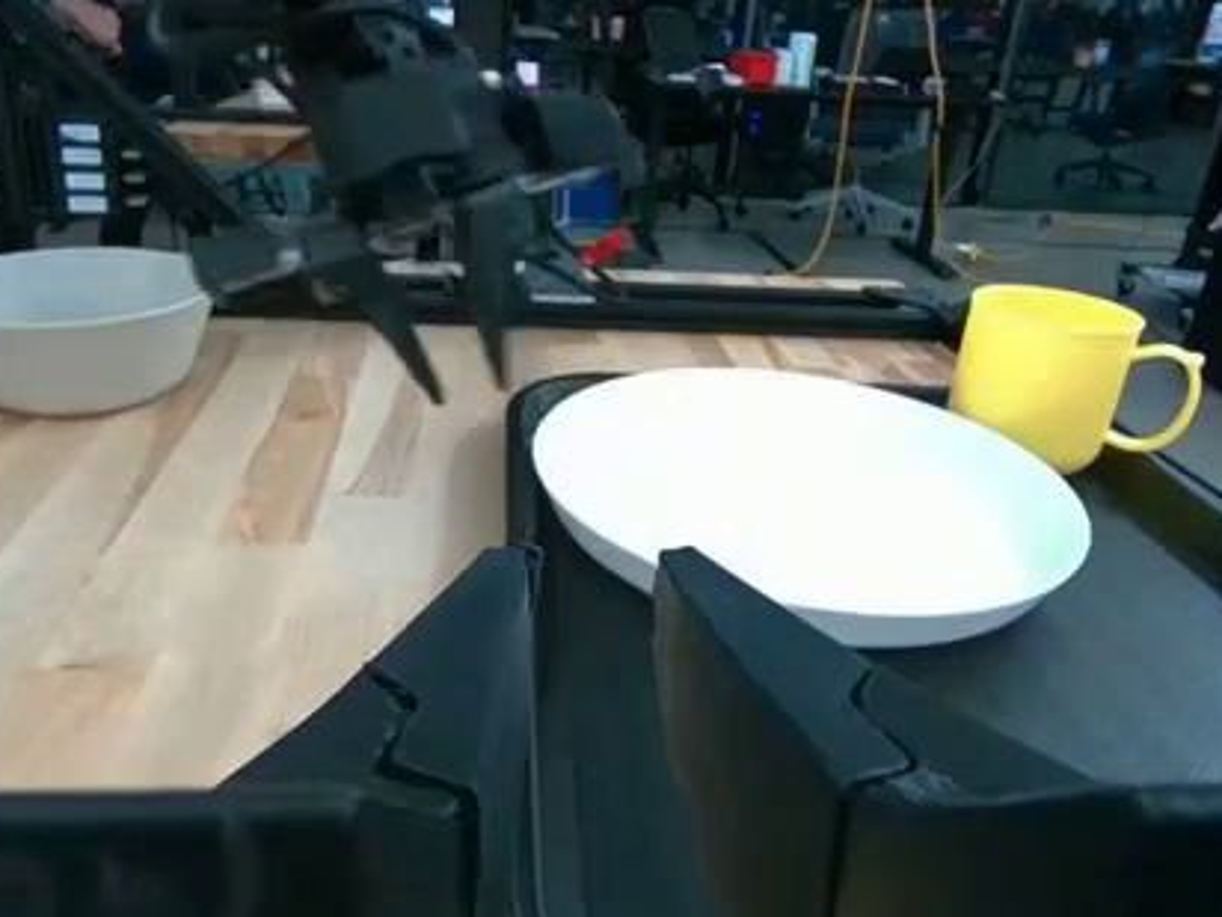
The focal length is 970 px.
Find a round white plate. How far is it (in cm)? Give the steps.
Position in the image: (891, 517)
Opposite edges: (537, 430), (1073, 573)
Apparent size = √((1073 - 537)² + (573 - 430)²) = 555 px
Real size ≈ 24.2 cm
Distance = focal length · real size / apparent size = 970 · 24.2 / 555 = 42.3 cm
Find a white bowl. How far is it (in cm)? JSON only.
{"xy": [81, 339], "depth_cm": 51.1}
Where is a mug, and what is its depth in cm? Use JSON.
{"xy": [1048, 345], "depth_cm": 49.3}
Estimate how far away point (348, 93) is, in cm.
36.3
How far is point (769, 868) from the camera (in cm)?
7.2
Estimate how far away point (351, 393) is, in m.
0.603
